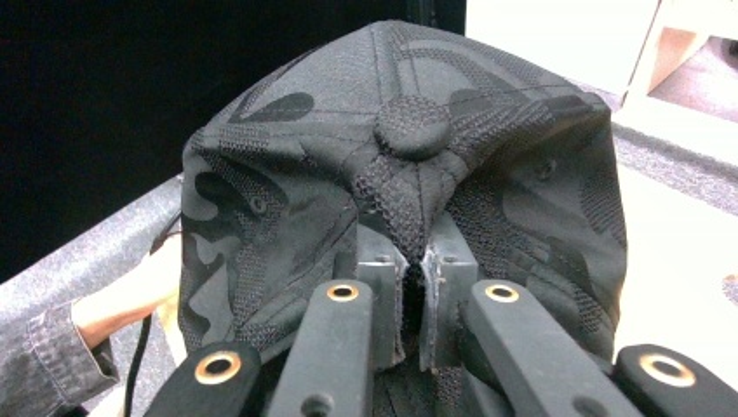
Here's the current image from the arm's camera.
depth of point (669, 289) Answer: roughly 391 millimeters
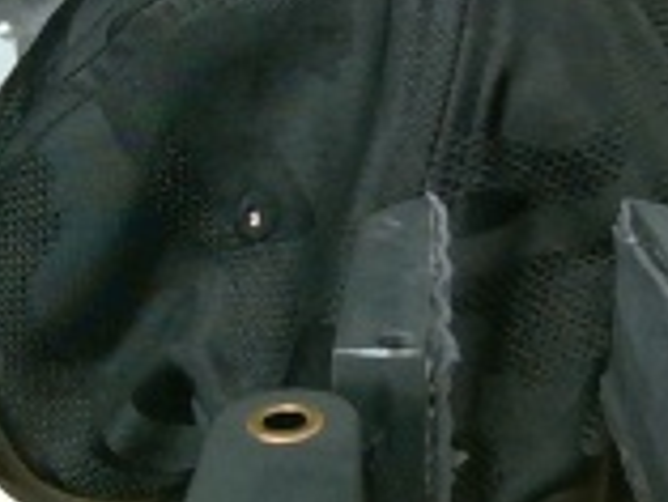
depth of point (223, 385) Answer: roughly 151 millimeters
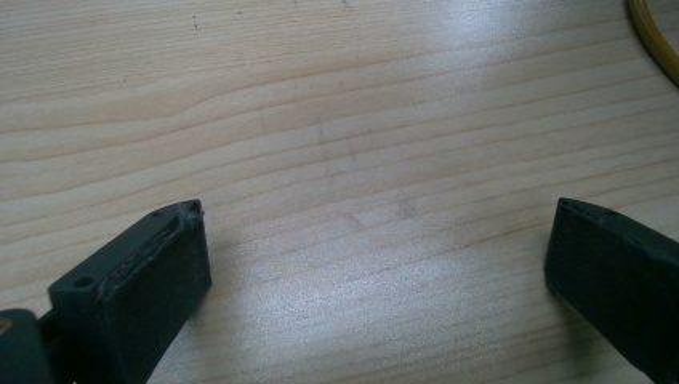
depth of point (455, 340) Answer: roughly 98 millimeters
